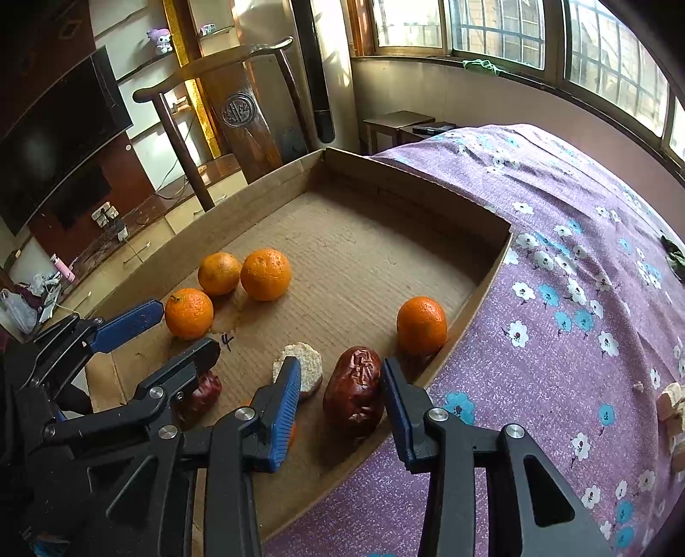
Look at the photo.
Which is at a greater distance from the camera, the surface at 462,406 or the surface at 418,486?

The surface at 462,406.

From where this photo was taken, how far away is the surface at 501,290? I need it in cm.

18 centimeters.

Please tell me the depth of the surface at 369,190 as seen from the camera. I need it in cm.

24 centimeters.

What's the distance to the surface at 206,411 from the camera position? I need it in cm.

14 centimeters.

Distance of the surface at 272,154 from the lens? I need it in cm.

66 centimeters.

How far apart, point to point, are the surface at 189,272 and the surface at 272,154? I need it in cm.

59 centimeters.

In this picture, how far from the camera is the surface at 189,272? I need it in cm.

21 centimeters.

